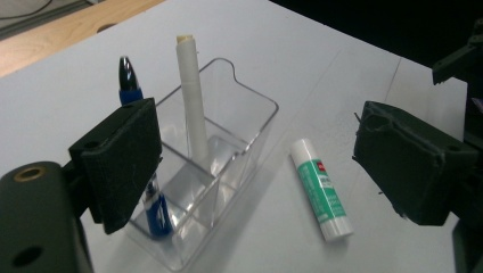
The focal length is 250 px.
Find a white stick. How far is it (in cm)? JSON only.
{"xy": [187, 46], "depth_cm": 15.0}
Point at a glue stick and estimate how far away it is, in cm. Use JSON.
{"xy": [336, 226], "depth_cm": 20.4}
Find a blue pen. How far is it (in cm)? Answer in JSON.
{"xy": [130, 91], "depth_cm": 12.6}
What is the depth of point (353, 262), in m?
0.211
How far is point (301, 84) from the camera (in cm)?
34.3
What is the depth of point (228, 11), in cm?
43.6
